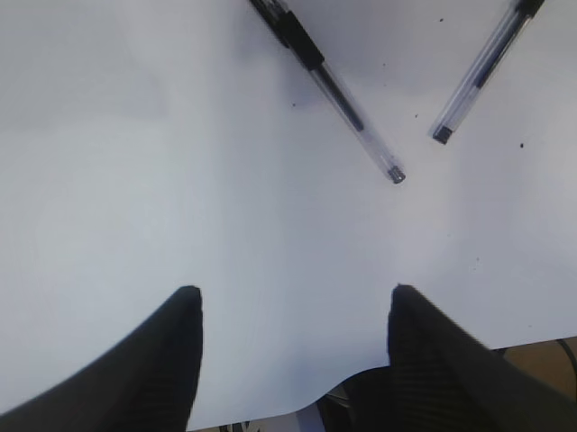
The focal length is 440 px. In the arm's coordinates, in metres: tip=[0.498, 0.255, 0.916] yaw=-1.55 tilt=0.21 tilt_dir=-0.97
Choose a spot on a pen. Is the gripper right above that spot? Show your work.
Pen: pixel (517, 17)
Going straight down, the gripper lands at: (250, 196)
Offset right in the image ≈ 0.151 m
Offset up in the image ≈ 0.100 m
Image right, in the arm's axes = (cos(yaw), sin(yaw)) = (cos(-1.55), sin(-1.55)) = (0.021, -1.000)
Image up, in the arm's axes = (-sin(yaw), cos(yaw)) = (1.000, 0.021)
Move = offset right × image right + offset up × image up = 0.151 × (0.021, -1.000) + 0.100 × (1.000, 0.021) = (0.103, -0.149) m
Target = tip + move = (0.498, 0.255) + (0.103, -0.149) = (0.601, 0.106) m
Length of the move = √(0.103² + (-0.149)²) = 0.181 m
Lined up (within 0.02 m)? 0.181 ≥ 0.02, so no
